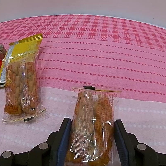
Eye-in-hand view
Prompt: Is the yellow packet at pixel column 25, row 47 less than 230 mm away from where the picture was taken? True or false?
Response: True

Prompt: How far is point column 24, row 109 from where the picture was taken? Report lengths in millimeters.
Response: 125 mm

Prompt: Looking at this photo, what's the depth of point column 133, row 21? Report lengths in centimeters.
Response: 32.7 cm

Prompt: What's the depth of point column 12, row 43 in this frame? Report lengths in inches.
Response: 7.9 in

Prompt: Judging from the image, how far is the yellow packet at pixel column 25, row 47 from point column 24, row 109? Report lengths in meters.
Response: 0.105 m

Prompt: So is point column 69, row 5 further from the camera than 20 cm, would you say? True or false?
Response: True

